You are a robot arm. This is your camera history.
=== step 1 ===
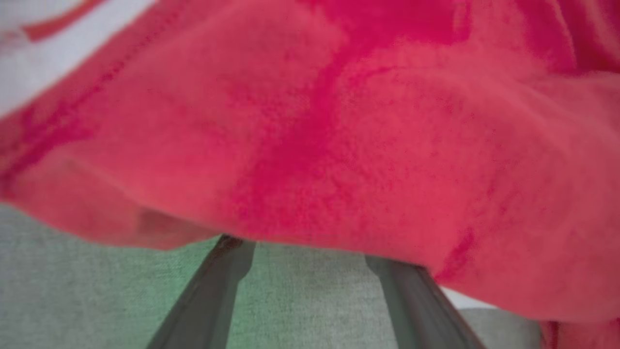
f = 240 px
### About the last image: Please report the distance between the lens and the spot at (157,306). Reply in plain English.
The spot at (157,306) has a depth from the camera of 10.8 centimeters.

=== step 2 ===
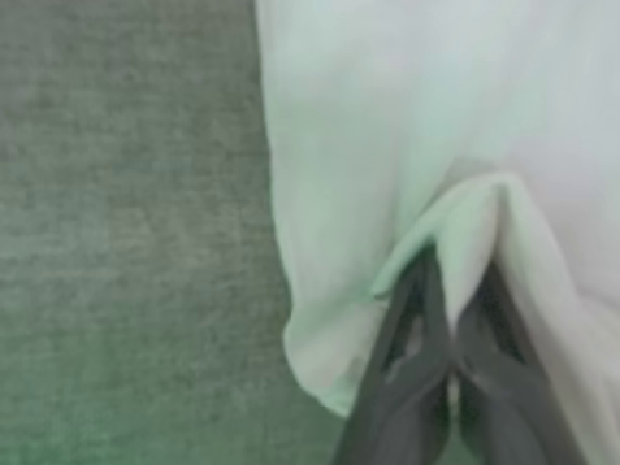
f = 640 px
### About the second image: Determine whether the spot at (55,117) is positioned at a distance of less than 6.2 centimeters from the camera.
No

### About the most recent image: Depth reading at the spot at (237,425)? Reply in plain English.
The picture puts the spot at (237,425) at a depth of 10.5 centimeters.

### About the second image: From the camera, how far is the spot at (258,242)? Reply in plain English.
The camera sees the spot at (258,242) at a depth of 10.4 centimeters.

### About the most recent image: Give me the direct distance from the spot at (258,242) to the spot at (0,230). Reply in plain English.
Taking depth into account, the spot at (258,242) and the spot at (0,230) are 3.5 centimeters apart.

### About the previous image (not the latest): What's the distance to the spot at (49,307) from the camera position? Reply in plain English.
Measured from the camera, the spot at (49,307) is 10.3 centimeters away.

